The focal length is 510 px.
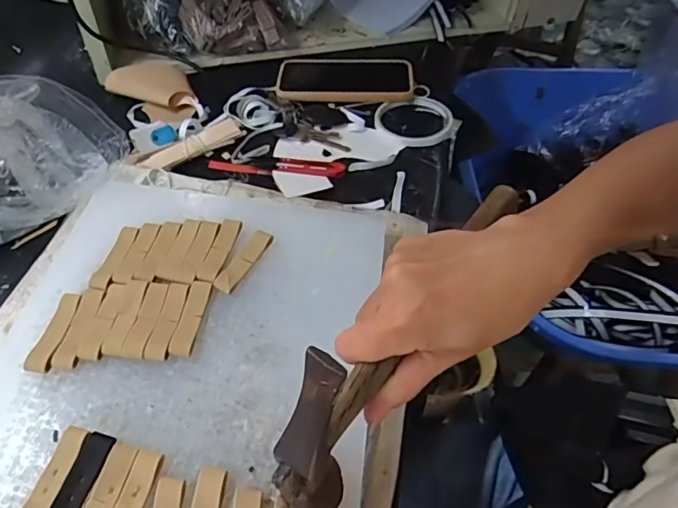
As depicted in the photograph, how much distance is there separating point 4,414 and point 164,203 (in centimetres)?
19.4

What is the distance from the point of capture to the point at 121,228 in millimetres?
404

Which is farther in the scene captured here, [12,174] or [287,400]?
[12,174]

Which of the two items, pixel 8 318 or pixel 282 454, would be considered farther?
pixel 8 318

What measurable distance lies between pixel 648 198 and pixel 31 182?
1.512 ft

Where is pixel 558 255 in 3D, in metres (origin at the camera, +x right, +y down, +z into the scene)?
(0.116, 0.000, 0.285)

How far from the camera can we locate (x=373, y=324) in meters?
0.271

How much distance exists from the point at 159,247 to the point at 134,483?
174 mm

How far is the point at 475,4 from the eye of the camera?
2.332 ft

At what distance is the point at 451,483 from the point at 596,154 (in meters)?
0.600

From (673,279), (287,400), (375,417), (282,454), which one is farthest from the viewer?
(673,279)

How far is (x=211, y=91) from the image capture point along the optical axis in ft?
2.126

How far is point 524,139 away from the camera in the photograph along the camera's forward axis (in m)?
0.885

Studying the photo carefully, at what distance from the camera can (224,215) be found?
42.4cm

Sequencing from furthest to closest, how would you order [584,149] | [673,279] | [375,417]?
[584,149] > [673,279] > [375,417]

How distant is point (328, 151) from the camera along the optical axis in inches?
21.66

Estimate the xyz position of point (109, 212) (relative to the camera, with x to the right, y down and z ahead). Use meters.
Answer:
(-0.195, -0.035, 0.417)

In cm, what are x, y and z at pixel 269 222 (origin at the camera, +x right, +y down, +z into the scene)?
(-6.0, -2.8, 42.8)

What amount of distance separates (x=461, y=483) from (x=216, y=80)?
1.745 feet

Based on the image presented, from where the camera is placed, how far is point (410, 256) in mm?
285

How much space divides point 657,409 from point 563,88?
0.569 metres

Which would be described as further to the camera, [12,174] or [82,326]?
[12,174]

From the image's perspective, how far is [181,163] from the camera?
1.703 feet
